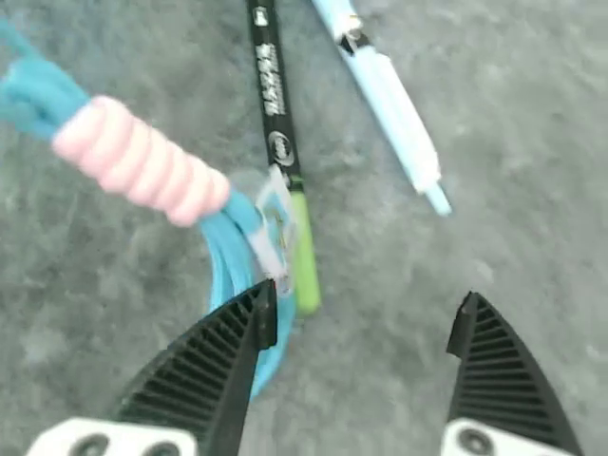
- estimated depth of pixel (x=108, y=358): 0.157 meters.
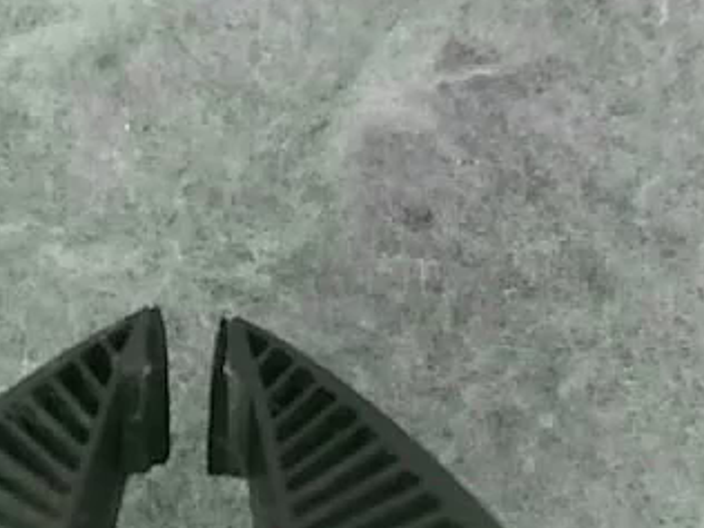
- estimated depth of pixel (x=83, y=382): 0.119 meters.
